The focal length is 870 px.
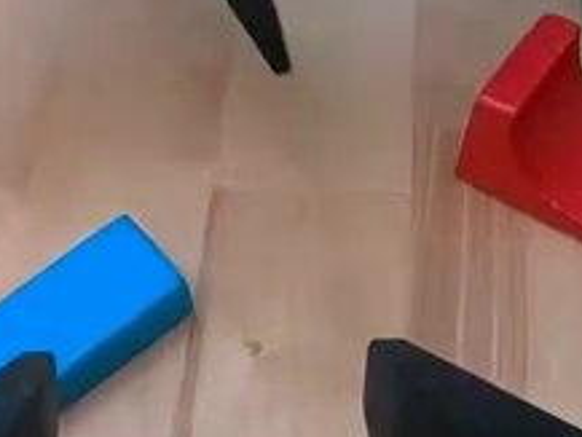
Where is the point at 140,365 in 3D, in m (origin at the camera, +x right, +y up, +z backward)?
(-0.033, -0.033, -0.189)

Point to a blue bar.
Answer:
(28, 339)

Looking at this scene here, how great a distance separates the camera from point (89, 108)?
0.744 ft

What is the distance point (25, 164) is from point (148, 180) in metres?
0.033

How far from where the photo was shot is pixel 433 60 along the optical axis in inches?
9.21

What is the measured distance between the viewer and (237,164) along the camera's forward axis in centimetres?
21.7

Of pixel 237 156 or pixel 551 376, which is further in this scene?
pixel 237 156

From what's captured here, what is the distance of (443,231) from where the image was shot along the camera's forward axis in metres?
0.208

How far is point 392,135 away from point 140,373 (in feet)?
0.280

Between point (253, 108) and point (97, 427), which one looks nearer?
point (97, 427)

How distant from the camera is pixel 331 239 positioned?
20.6cm

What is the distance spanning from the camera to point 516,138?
0.197 m

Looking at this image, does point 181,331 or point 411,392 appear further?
point 181,331

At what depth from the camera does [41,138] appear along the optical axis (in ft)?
0.729

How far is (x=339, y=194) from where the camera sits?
0.213m

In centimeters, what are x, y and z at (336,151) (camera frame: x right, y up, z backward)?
(1.0, 1.6, -21.9)

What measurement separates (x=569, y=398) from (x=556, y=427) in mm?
109

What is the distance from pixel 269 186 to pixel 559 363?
74 mm
